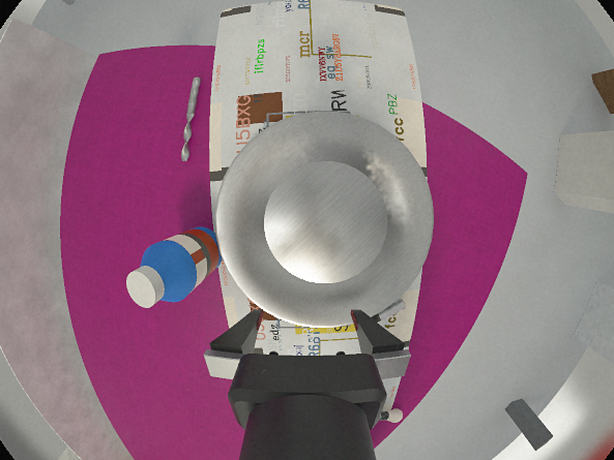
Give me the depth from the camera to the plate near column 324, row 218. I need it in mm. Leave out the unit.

243

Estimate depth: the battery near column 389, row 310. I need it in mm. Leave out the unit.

252

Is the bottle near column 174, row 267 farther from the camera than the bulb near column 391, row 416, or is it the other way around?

bulb

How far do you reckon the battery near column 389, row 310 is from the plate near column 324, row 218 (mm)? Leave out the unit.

135

